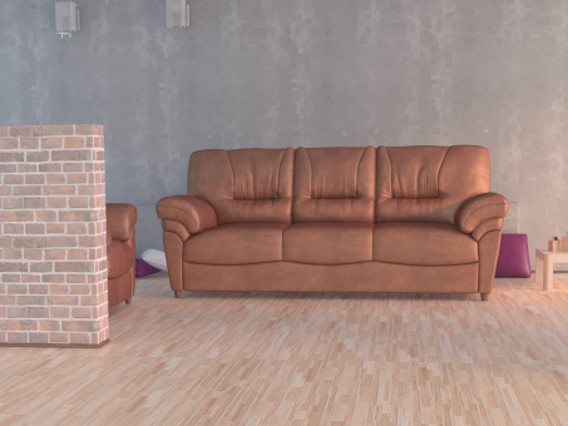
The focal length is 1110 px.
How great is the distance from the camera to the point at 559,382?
441cm

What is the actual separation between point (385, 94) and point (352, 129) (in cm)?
36

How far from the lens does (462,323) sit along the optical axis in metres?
5.98

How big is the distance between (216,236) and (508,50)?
2.88 meters

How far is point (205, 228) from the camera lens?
7.26 m

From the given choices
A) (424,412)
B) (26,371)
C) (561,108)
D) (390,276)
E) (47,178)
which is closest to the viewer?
(424,412)

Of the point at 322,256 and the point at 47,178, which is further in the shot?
the point at 322,256

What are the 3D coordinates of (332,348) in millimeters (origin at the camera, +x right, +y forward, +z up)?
(227, 5190, -635)

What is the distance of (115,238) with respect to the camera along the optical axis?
21.9 feet

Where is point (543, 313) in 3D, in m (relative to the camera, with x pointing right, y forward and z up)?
(1.45, 6.36, -0.57)

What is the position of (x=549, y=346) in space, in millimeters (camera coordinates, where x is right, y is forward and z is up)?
(1231, 5263, -625)

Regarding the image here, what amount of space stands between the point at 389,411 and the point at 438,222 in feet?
12.2

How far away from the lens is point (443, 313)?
6.37m

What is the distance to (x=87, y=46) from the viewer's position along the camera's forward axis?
29.1ft

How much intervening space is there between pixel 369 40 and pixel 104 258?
3919 mm

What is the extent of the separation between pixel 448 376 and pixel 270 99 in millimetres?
4535

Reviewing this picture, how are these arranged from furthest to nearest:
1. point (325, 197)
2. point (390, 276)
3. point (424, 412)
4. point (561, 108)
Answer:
point (561, 108) → point (325, 197) → point (390, 276) → point (424, 412)

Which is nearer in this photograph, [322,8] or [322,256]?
[322,256]

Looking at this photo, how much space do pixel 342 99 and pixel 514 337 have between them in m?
3.55

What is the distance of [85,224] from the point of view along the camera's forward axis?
5187 mm

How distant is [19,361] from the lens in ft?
15.9

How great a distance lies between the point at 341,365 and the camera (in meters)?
4.78
